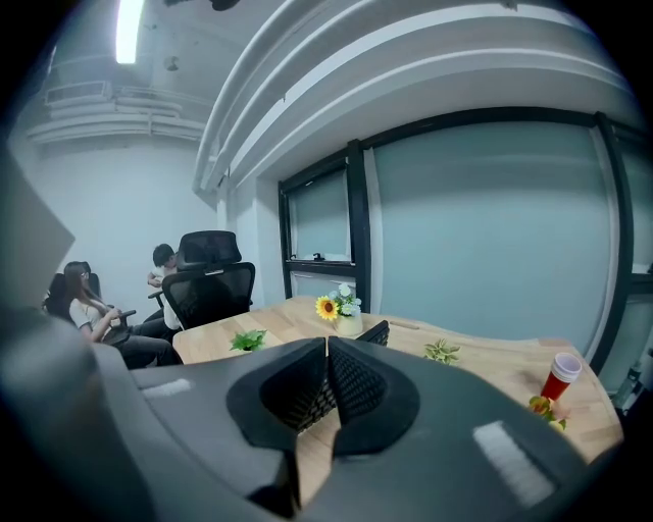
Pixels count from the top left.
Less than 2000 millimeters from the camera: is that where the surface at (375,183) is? yes
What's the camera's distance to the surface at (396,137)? around 75.1 centimeters
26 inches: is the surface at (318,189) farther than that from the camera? yes
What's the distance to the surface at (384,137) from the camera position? around 78.3 centimeters
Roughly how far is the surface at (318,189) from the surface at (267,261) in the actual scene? around 83.5 centimeters
